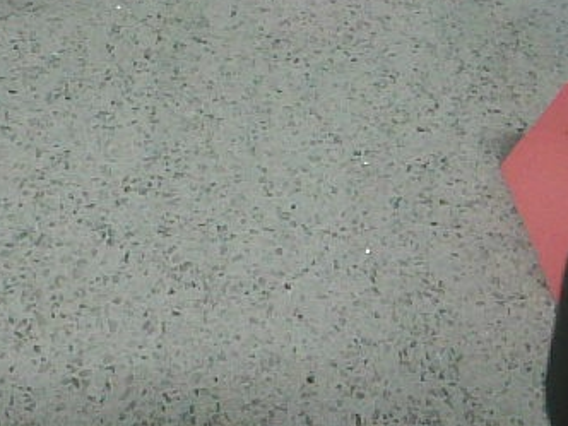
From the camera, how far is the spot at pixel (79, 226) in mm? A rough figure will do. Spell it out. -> two hundred ninety-six millimetres
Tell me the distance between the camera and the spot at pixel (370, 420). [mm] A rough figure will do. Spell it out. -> two hundred eighty-six millimetres
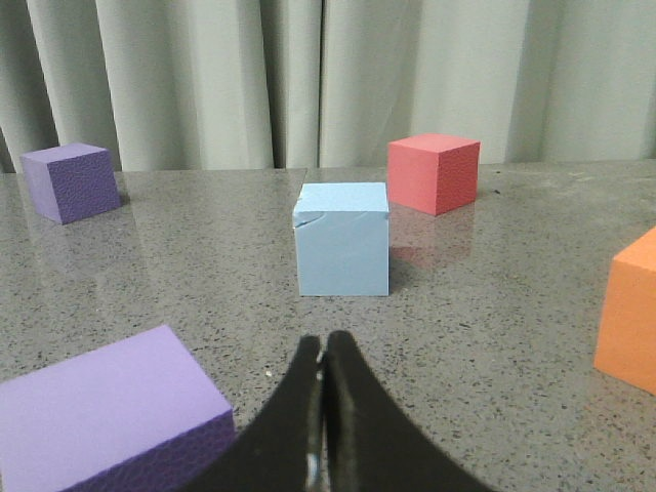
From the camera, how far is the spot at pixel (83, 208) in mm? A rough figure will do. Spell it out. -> four hundred eighty-nine millimetres
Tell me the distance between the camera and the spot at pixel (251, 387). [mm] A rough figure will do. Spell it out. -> two hundred fifty-five millimetres
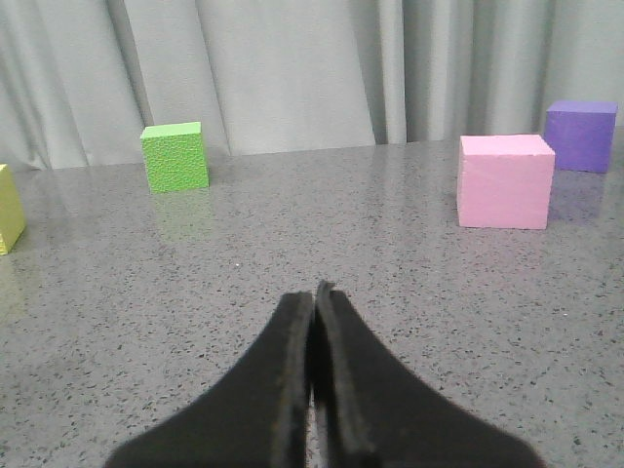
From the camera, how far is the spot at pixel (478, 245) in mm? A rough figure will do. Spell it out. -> three hundred forty-eight millimetres
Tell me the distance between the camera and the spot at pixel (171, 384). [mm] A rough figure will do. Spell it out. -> two hundred thirty-four millimetres
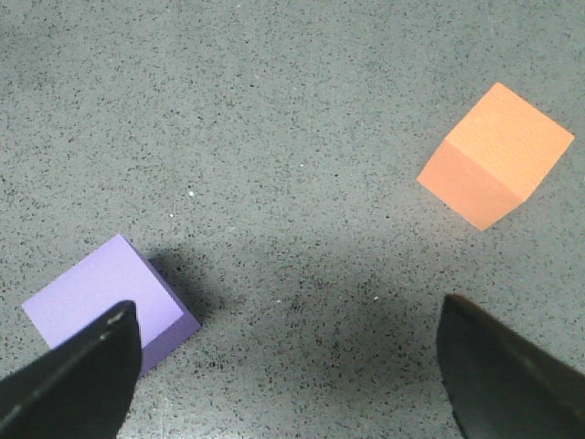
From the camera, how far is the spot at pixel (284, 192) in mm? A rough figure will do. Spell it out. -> three hundred twenty-nine millimetres
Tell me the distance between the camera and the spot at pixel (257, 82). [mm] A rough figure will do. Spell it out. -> three hundred sixty-one millimetres
